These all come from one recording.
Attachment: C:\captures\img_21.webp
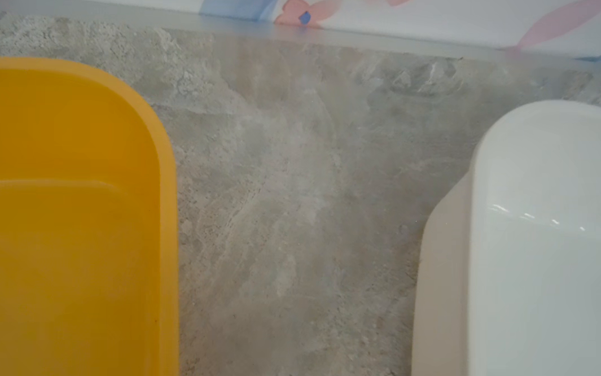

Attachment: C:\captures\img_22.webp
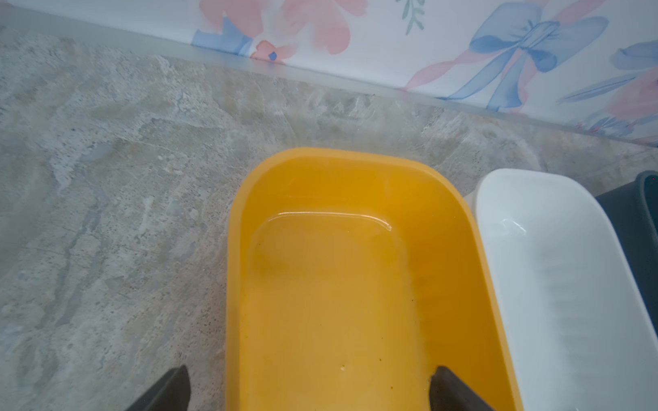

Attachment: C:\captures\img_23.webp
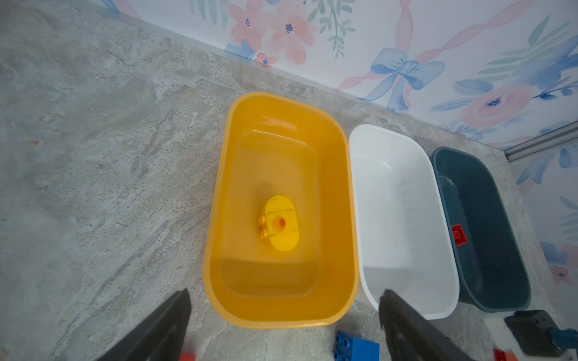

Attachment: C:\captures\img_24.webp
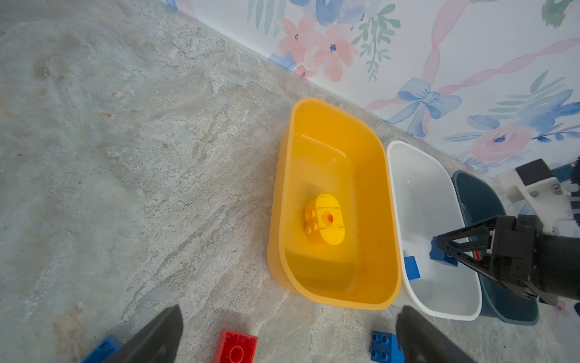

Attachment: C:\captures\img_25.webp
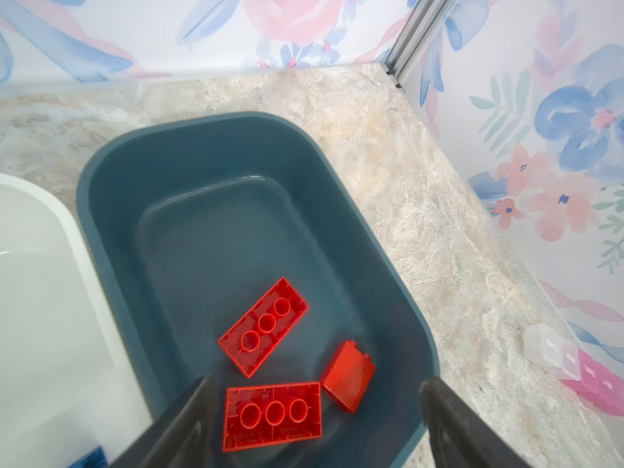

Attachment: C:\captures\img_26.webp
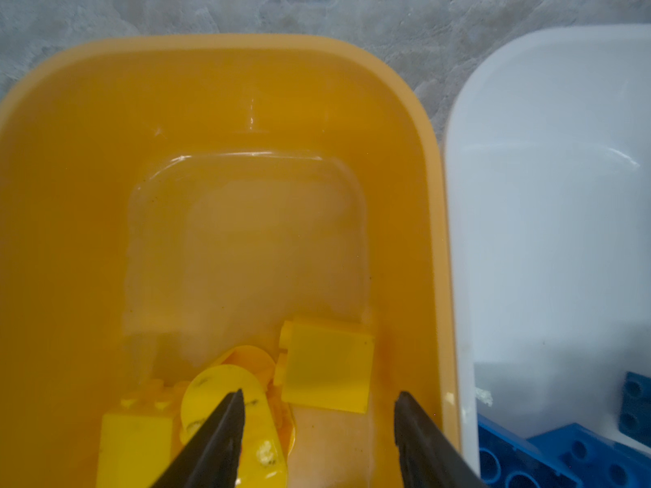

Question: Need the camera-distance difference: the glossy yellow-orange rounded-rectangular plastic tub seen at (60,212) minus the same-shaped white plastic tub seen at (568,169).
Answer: -5.0 centimeters

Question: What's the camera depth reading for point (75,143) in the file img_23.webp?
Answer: 22.9 centimeters

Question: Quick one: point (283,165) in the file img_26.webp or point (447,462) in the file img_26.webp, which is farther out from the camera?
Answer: point (283,165) in the file img_26.webp

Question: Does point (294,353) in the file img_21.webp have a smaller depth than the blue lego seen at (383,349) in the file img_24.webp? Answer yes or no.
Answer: yes

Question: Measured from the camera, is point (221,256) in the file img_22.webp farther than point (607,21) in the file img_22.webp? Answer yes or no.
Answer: no

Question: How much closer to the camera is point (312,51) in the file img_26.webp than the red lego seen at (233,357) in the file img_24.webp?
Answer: 10.1 centimeters

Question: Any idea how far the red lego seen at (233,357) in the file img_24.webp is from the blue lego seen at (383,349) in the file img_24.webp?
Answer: 18.5 centimeters

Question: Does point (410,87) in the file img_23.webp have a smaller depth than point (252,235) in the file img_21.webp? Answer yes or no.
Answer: no

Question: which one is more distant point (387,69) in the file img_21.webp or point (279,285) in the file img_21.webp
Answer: point (387,69) in the file img_21.webp

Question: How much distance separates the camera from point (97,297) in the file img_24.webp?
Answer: 18.8 centimeters

